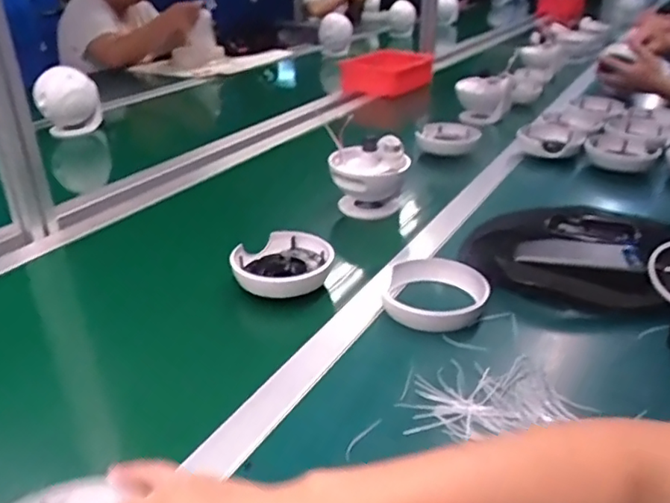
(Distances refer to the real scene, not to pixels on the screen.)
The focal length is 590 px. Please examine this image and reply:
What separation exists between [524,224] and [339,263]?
0.891 ft

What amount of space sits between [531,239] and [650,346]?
0.632 ft

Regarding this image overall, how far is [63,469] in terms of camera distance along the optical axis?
979 mm

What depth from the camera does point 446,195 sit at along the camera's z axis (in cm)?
133.1

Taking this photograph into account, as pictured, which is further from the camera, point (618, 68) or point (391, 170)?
point (618, 68)

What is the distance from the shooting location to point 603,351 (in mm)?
600

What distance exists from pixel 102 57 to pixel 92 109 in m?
0.725

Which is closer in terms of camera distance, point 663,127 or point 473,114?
point 663,127

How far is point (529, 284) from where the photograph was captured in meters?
0.650

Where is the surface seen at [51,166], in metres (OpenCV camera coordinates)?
(-0.629, -0.188, 1.301)

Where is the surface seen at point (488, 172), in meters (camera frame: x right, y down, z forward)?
(0.310, -0.160, 1.186)

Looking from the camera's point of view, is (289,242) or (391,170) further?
(391,170)

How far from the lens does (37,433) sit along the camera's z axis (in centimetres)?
95.8

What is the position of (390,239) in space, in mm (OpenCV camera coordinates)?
(86, -18, 913)

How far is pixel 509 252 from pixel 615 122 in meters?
0.588

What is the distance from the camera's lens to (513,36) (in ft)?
6.468

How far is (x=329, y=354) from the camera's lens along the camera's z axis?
0.615 m

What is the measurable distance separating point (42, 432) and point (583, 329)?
0.842 m

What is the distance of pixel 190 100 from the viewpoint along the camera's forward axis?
180.7 cm

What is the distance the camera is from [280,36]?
7.326ft

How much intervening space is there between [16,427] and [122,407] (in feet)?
0.537

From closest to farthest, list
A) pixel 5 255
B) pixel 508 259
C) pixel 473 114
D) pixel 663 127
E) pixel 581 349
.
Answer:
pixel 581 349 < pixel 508 259 < pixel 5 255 < pixel 663 127 < pixel 473 114

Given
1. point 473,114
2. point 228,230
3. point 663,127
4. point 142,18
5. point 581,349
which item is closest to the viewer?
point 581,349
